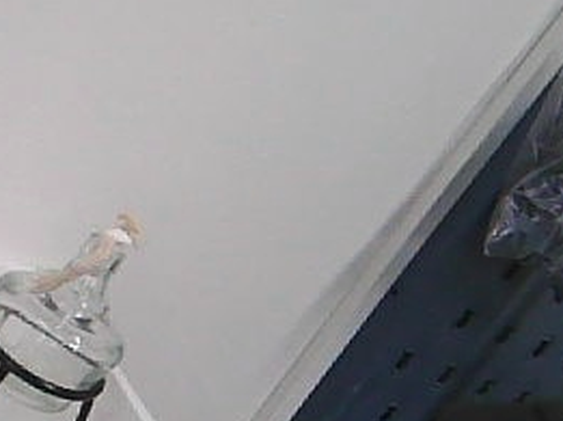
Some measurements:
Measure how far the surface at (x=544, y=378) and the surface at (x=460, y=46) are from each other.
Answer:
~429 mm.
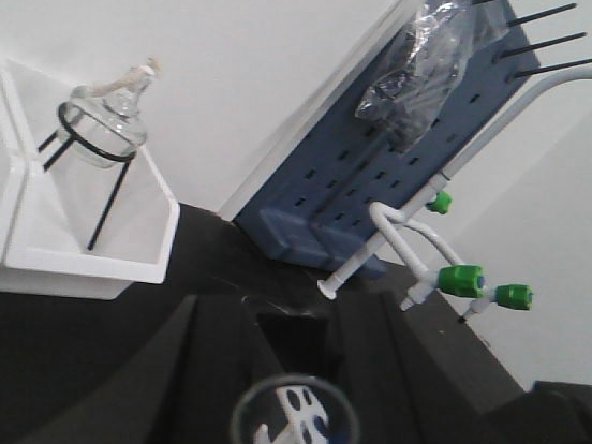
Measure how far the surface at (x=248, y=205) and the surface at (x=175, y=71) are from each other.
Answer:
~293 mm.
